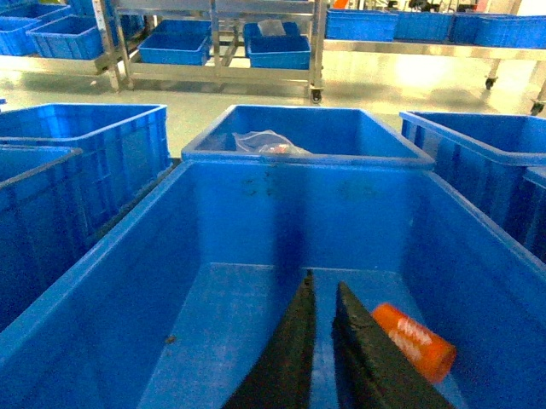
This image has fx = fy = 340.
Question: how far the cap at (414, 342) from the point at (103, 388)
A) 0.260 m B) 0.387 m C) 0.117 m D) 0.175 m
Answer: A) 0.260 m

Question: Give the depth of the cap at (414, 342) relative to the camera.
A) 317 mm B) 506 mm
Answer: A) 317 mm

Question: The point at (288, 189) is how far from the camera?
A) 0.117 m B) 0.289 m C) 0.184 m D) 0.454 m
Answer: D) 0.454 m

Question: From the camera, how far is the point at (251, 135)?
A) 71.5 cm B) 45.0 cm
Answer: A) 71.5 cm

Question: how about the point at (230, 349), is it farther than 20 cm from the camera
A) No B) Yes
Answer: B) Yes

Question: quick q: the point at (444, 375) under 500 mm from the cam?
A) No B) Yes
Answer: B) Yes

